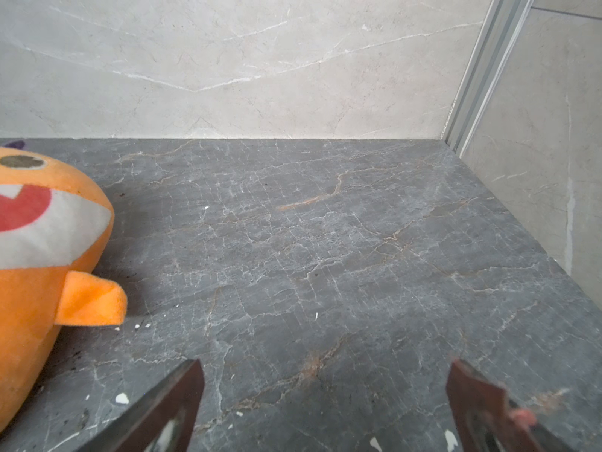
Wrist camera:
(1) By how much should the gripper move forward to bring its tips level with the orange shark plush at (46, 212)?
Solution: approx. 8.5 cm
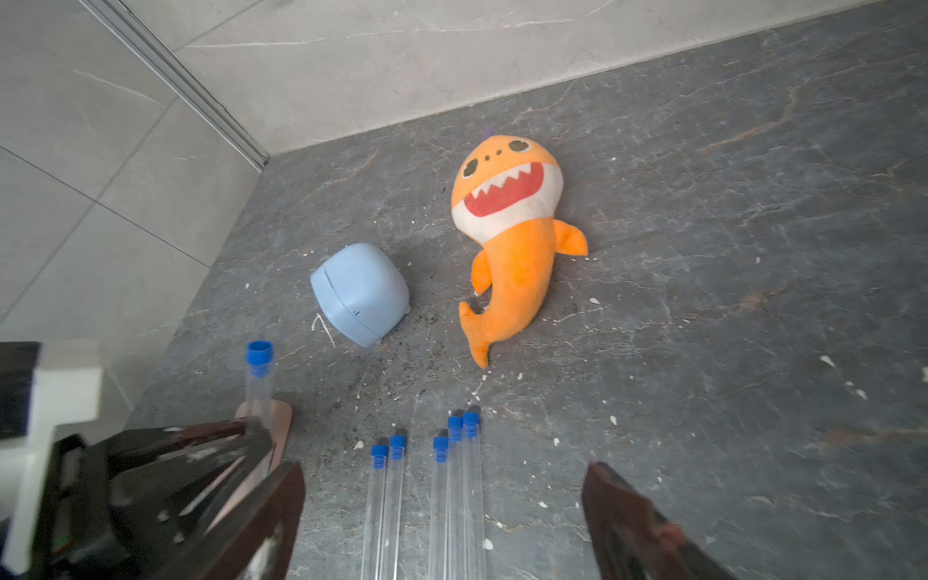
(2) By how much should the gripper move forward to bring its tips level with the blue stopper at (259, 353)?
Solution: approx. 10.9 cm
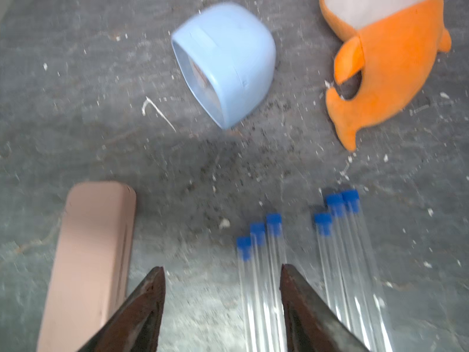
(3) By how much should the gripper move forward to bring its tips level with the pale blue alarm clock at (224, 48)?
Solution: approx. 12.8 cm
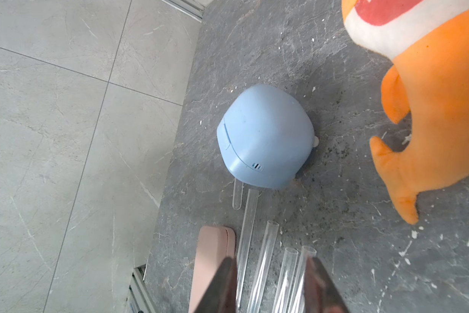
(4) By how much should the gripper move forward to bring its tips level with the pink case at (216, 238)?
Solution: approx. 20.0 cm
